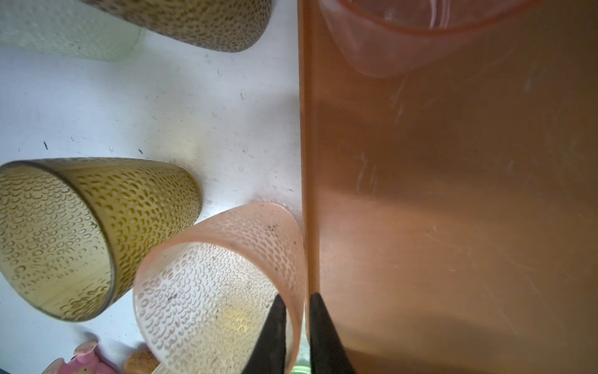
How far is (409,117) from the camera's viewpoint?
123 millimetres

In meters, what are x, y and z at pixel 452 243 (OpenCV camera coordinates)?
(0.098, 0.035, 0.133)

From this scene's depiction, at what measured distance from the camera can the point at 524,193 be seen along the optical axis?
0.120 m

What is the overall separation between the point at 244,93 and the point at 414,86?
0.340 ft

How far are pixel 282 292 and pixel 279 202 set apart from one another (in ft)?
0.262

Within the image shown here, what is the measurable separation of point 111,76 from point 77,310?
146 millimetres

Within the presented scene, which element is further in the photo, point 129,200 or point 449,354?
point 449,354

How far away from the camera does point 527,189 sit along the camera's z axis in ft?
0.392

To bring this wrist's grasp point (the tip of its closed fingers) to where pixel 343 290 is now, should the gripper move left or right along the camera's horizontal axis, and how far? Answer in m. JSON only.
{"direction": "right", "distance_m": 0.035}

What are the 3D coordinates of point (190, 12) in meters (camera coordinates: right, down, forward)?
(-0.039, -0.059, 0.076)

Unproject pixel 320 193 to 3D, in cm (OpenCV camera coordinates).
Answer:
(1.5, 0.6, 14.2)

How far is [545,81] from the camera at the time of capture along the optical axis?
108 millimetres

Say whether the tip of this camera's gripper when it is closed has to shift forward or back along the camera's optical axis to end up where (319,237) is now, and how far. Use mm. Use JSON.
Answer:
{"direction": "forward", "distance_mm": 54}

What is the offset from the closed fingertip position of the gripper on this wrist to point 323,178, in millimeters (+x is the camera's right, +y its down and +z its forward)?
(18, -54, 45)

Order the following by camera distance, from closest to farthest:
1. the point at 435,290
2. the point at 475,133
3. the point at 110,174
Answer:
the point at 110,174, the point at 475,133, the point at 435,290

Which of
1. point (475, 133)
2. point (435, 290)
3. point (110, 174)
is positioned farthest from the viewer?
point (435, 290)

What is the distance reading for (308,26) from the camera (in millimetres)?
121

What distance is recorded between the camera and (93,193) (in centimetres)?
8.6

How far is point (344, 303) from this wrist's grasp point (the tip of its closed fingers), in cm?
8.0

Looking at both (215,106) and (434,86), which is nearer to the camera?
(434,86)

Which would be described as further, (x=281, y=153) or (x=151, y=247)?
(x=281, y=153)

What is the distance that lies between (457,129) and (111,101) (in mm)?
239

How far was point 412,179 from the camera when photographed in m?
0.130

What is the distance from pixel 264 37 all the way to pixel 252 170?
0.080m

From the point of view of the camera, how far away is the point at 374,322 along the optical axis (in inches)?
6.17

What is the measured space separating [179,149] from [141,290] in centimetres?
9.8

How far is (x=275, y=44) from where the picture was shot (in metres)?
0.131
